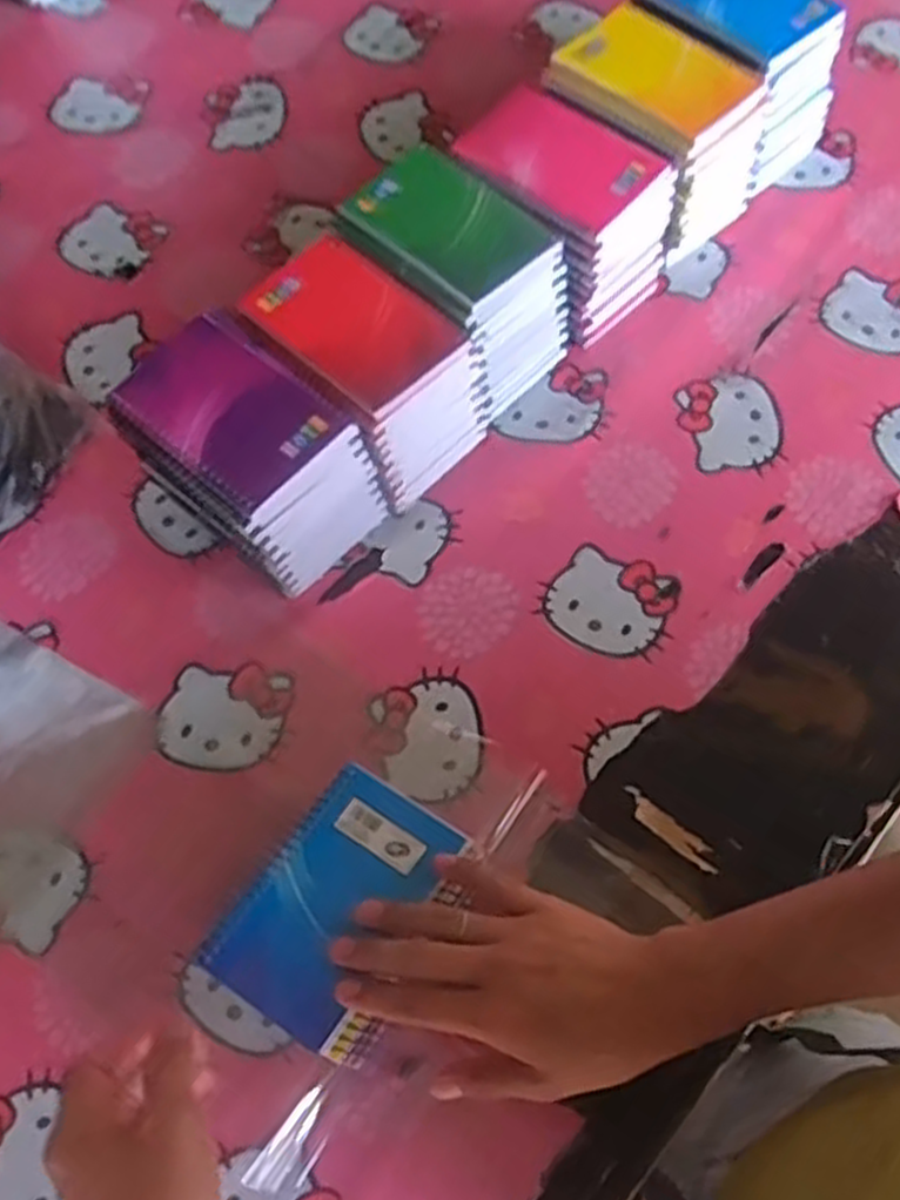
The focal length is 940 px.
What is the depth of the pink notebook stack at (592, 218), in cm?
67.4
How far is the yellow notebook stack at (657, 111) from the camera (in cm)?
69.9
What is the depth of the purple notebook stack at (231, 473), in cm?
59.2
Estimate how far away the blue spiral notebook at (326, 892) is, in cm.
49.3
